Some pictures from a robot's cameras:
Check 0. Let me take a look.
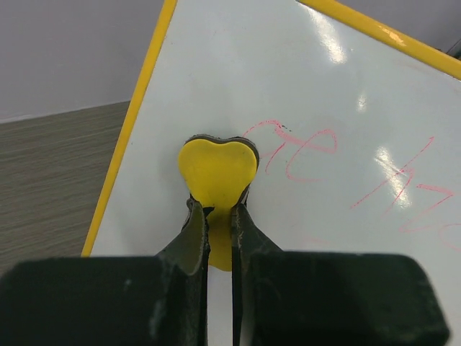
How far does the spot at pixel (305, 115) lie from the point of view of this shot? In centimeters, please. Approx. 13 cm.
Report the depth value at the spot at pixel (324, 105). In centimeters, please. Approx. 13 cm.
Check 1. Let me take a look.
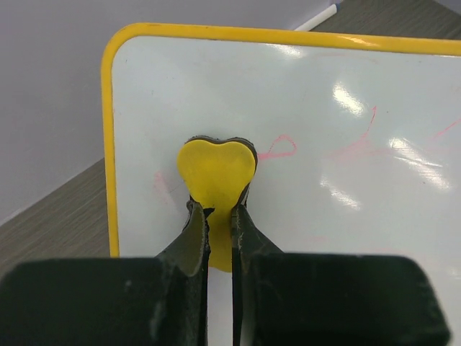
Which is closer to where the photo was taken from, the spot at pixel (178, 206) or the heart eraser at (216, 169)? The heart eraser at (216, 169).
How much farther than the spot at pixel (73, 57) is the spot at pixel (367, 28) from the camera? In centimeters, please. Approx. 16 cm.
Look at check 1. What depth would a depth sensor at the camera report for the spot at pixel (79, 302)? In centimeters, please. Approx. 3 cm.
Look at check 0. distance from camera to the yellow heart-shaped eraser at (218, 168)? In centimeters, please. Approx. 12 cm.
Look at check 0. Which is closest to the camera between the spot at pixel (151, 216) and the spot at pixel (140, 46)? The spot at pixel (151, 216).
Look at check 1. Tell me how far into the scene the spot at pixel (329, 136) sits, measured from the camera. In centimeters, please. Approx. 14 cm.
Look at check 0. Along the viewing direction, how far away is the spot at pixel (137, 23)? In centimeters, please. Approx. 28 cm.
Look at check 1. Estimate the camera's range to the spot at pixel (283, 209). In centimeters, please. Approx. 16 cm.
